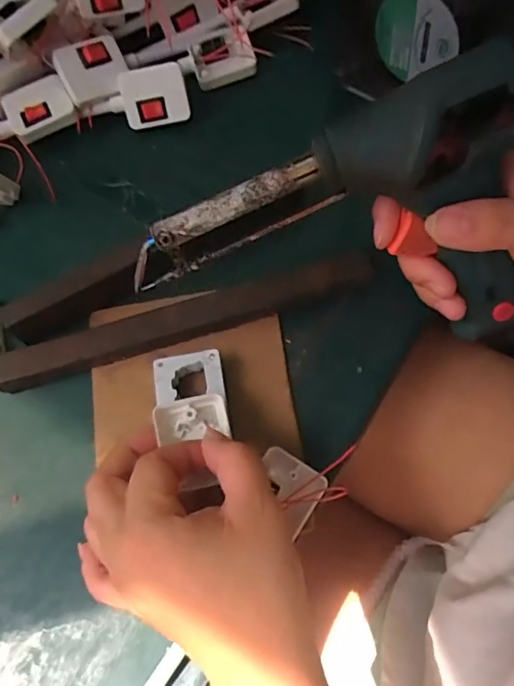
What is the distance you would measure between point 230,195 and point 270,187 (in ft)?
0.061

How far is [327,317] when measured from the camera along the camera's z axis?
321 millimetres

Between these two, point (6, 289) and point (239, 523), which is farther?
point (6, 289)

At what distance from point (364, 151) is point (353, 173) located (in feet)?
0.034

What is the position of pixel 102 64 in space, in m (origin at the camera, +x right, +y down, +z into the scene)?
(-0.111, -0.198, 0.387)

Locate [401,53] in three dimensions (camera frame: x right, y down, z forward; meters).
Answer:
(0.094, -0.188, 0.351)

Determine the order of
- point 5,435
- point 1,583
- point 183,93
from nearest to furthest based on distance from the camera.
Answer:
point 1,583, point 5,435, point 183,93

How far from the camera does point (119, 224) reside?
0.363 metres

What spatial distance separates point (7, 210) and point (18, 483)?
0.198m

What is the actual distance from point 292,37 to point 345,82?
0.062 meters

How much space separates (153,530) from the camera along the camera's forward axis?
0.664 ft

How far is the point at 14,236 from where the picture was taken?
0.369 m

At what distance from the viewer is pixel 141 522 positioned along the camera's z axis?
0.204 metres

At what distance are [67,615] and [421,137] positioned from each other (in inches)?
11.21

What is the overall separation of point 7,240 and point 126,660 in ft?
0.919

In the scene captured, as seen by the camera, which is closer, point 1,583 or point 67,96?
point 1,583

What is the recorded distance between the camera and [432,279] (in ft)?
0.874

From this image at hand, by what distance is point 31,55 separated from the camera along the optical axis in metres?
0.385

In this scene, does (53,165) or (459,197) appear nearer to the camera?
(459,197)

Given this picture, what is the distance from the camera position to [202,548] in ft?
0.656

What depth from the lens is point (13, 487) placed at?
0.294 metres

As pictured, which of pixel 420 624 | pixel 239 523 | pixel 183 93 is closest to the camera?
pixel 239 523

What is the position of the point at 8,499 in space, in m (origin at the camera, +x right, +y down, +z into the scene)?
(-0.141, 0.090, 0.291)
